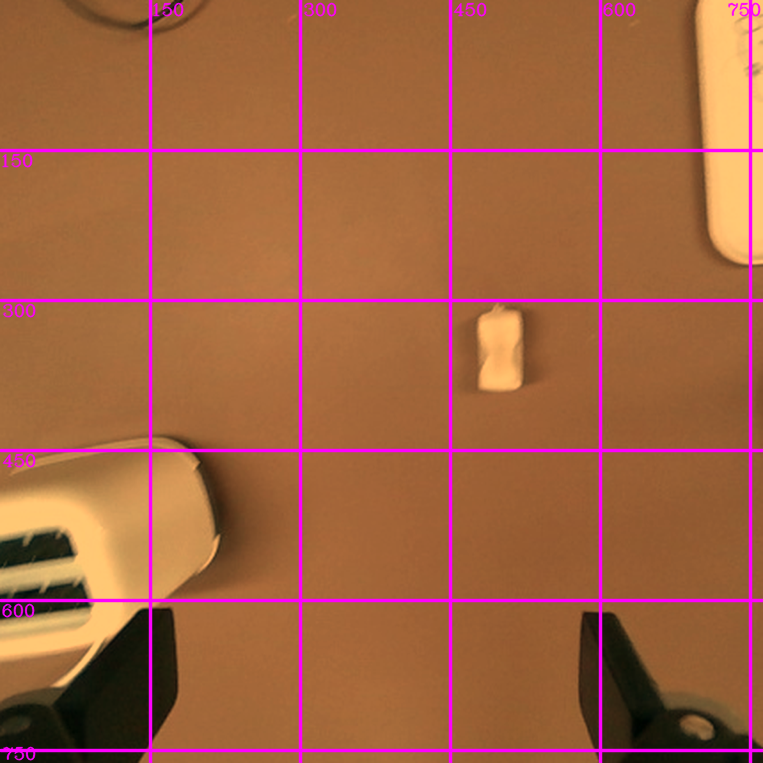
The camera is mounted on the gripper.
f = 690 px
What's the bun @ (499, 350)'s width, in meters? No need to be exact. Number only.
0.04
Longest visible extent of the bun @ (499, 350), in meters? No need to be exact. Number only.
0.07
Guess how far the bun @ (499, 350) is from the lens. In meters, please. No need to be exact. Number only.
0.55
